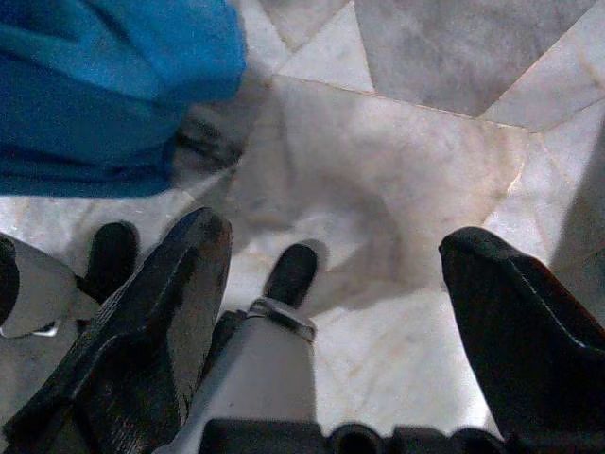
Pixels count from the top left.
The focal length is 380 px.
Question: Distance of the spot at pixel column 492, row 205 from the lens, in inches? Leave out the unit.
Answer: 26.2

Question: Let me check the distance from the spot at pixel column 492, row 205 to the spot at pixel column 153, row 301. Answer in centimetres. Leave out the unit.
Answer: 70.2

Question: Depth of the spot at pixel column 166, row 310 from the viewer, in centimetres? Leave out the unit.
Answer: 6.3

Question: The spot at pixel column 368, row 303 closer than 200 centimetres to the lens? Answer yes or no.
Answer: Yes.

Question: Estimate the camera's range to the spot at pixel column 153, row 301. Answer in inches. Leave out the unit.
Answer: 2.5

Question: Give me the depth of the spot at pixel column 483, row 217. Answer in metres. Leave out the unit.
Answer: 0.666

